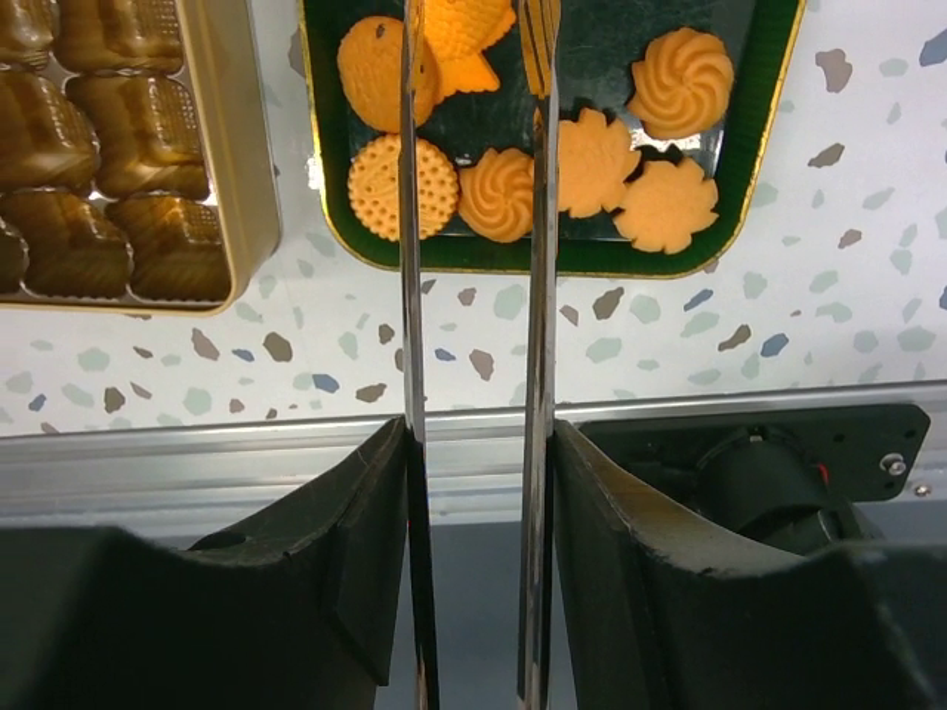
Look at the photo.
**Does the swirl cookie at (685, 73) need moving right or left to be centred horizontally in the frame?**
left

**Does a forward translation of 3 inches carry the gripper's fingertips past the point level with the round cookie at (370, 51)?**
No

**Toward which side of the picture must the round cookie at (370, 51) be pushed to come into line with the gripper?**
right

